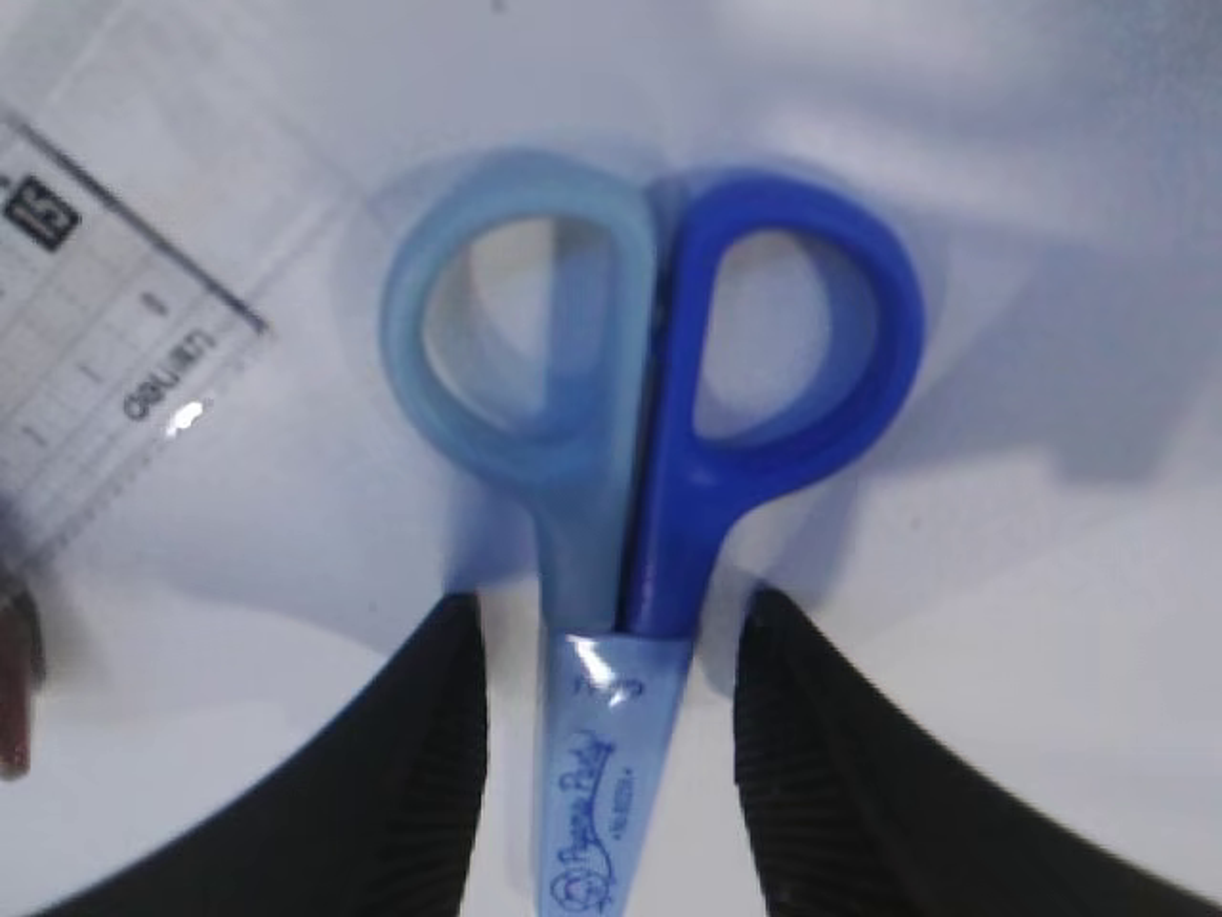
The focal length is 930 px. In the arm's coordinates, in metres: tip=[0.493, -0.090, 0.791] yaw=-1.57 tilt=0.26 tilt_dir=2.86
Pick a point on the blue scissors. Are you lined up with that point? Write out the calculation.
Blue scissors: pixel (640, 480)
Spot straight below the gripper: (604, 620)
Offset right in the image ≈ 0.004 m
Offset up in the image ≈ 0.027 m
Image right, in the arm's axes = (cos(yaw), sin(yaw)) = (cos(-1.57), sin(-1.57)) = (0.001, -1.000)
Image up, in the arm's axes = (-sin(yaw), cos(yaw)) = (1.000, 0.001)
Move = offset right * image right + offset up * image up = 0.004 * (0.001, -1.000) + 0.027 * (1.000, 0.001) = (0.027, -0.004) m
Goal = tip + move = (0.493, -0.090) + (0.027, -0.004) = (0.520, -0.094) m
Distance to move = sqrt(0.027^2 + (-0.004)^2) = 0.027 m
Lined up (within 0.02 m)? 0.027 >= 0.02, so no
